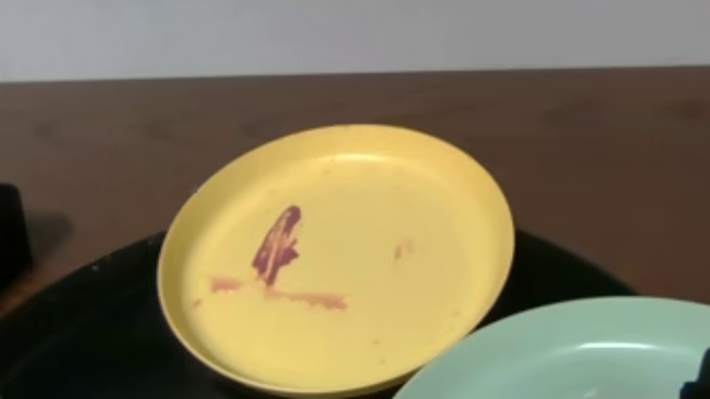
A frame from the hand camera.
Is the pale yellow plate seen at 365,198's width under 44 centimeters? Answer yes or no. Yes.
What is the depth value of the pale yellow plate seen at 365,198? 40.1 centimeters.
